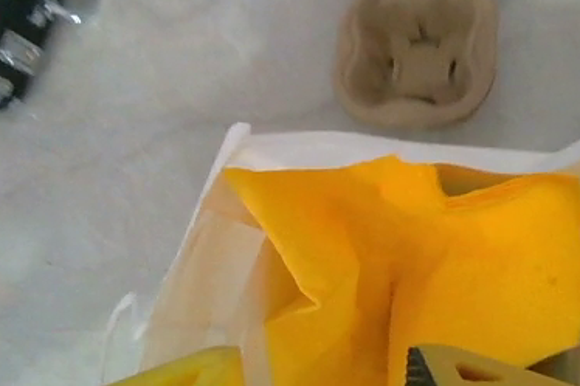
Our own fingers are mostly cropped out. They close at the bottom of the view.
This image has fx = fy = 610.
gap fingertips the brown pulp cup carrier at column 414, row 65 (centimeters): 36.8
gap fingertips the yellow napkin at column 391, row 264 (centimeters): 21.3
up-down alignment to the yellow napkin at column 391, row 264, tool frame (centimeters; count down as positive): 11.2
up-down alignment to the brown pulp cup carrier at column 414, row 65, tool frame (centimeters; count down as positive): 6.8
